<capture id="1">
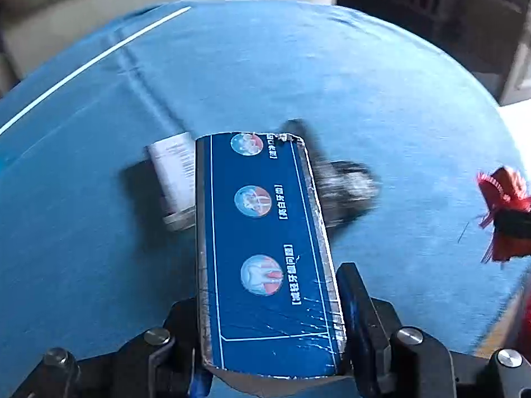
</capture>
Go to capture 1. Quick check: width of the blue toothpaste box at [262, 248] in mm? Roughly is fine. 37mm
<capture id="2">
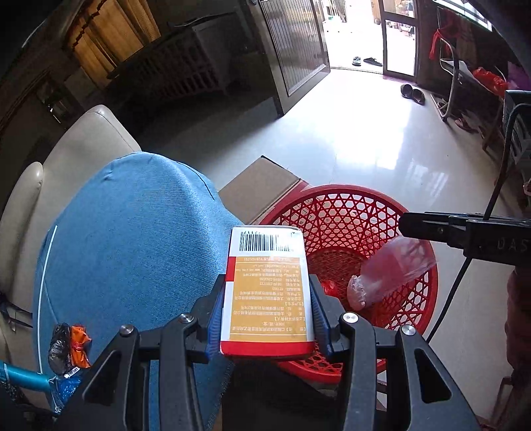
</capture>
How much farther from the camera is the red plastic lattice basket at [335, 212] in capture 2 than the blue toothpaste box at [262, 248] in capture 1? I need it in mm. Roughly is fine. 195mm
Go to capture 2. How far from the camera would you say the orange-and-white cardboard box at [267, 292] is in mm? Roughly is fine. 101mm
